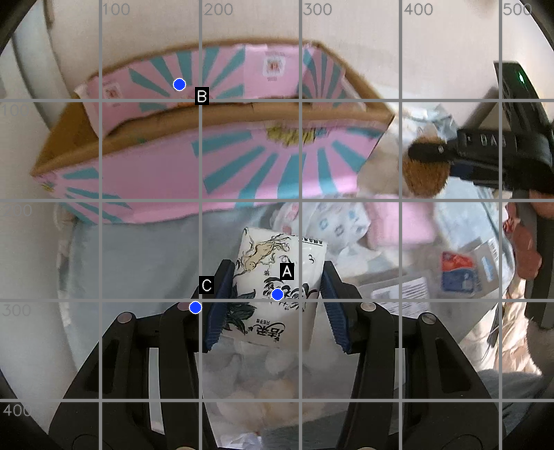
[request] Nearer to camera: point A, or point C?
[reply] Point C.
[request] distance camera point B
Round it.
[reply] 22 cm.
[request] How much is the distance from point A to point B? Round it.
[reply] 29 cm.
